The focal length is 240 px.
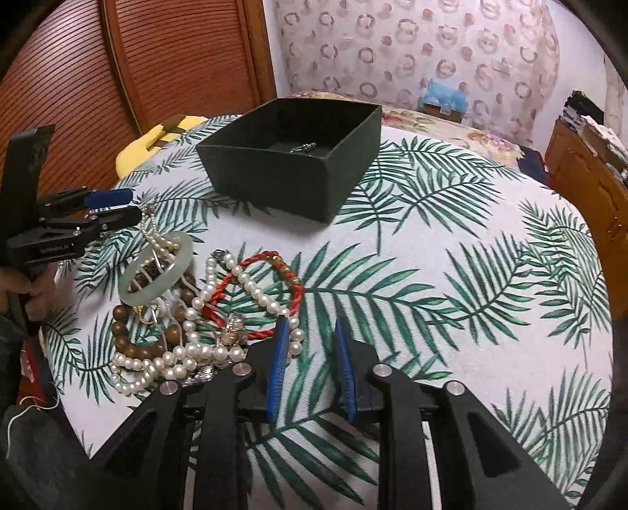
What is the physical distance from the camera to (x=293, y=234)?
0.18m

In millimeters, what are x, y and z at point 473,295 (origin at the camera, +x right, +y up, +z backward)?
(105, -20, -131)

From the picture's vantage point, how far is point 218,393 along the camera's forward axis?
0.06 metres

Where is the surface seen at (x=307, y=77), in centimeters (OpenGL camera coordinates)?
(-4.5, 169.8, -170.4)

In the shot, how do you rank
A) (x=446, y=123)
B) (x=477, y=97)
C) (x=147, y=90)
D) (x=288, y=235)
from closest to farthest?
(x=288, y=235), (x=147, y=90), (x=446, y=123), (x=477, y=97)

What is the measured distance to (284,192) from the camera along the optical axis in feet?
0.57

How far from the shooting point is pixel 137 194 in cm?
25.9

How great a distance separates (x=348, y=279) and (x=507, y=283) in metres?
0.12

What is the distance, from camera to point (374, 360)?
0.09 meters

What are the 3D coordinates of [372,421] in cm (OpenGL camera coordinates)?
(1.9, -5.1, -6.5)

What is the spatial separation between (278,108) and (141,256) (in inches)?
8.56

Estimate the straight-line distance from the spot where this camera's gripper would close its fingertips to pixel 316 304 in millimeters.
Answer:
18

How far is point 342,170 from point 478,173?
176 mm

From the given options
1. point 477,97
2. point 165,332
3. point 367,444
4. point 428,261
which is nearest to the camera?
point 367,444

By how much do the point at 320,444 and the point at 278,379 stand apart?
0.05 m

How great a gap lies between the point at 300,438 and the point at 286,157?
163 mm

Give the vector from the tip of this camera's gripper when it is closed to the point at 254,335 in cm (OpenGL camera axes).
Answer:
(-3.5, -0.4, -0.2)

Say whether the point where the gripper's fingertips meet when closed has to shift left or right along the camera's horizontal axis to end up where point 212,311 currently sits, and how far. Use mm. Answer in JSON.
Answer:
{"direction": "left", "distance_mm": 62}

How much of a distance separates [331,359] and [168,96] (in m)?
1.08

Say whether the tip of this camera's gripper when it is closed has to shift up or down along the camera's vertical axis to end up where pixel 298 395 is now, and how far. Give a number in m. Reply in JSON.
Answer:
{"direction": "down", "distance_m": 0.031}

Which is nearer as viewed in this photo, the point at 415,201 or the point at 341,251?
the point at 341,251

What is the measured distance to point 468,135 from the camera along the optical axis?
86.9 cm

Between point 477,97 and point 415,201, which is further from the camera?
point 477,97

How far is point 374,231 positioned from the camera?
0.562 feet

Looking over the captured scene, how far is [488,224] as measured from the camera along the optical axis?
0.543 feet

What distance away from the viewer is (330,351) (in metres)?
0.12

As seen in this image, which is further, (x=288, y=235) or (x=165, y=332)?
(x=288, y=235)
